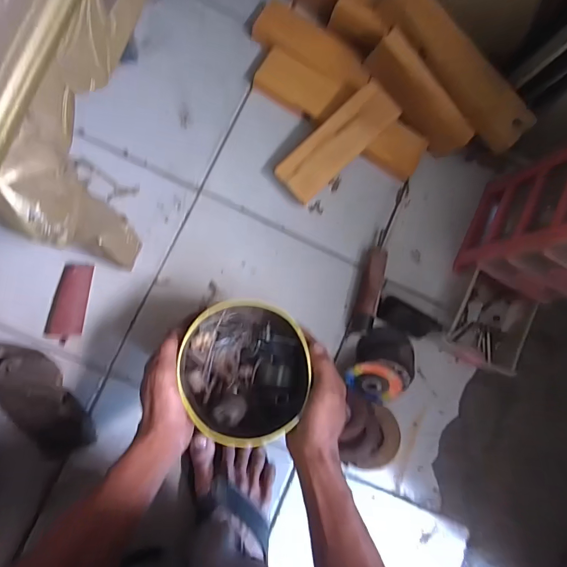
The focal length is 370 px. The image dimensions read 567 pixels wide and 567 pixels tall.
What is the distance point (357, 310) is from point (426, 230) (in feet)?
0.601

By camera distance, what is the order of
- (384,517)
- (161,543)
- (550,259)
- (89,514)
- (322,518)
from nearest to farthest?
1. (89,514)
2. (322,518)
3. (550,259)
4. (161,543)
5. (384,517)

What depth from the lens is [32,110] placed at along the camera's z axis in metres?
0.233

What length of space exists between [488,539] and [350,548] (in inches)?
15.15

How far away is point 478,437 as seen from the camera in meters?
0.614

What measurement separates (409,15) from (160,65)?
1.276ft

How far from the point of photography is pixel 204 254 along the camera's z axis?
1.848ft

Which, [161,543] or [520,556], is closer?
[161,543]

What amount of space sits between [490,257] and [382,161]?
0.748 ft

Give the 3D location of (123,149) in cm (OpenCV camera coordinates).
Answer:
(-24.6, -20.6, 56.0)

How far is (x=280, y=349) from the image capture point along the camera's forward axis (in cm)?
47.3

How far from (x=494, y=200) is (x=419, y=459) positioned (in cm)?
43.7

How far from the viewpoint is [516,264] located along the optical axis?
0.496m

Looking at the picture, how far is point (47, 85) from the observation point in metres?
0.241

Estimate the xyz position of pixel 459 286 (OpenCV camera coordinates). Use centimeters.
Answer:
(27.8, 0.4, 59.5)

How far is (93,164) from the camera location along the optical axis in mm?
548

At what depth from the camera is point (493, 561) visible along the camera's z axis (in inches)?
23.64

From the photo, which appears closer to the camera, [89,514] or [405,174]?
[89,514]

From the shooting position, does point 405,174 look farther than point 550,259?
Yes

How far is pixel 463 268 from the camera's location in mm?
596

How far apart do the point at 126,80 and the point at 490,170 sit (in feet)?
2.040

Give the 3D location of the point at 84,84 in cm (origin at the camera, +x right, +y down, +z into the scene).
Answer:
(-14.7, -14.7, 26.8)

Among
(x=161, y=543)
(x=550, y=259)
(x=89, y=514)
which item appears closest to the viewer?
(x=89, y=514)
